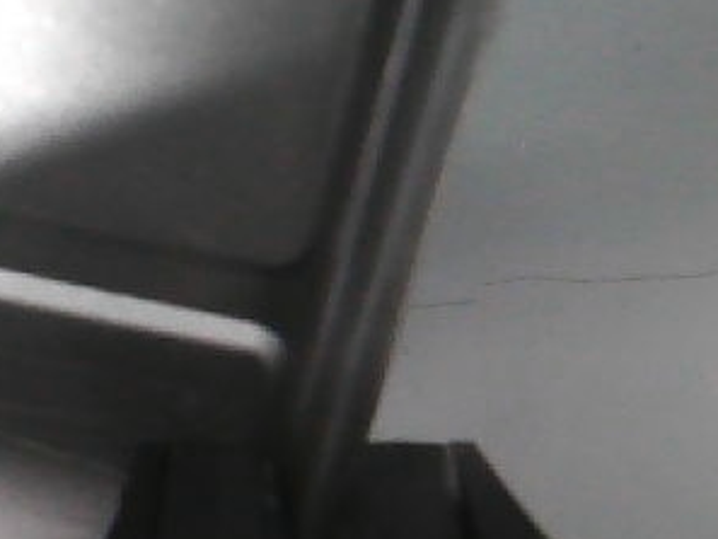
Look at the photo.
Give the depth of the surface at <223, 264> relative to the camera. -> 11.8cm
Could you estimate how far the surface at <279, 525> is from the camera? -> 10.6cm
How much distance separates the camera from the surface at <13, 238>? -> 11.7cm
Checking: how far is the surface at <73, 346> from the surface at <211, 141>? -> 2.6cm
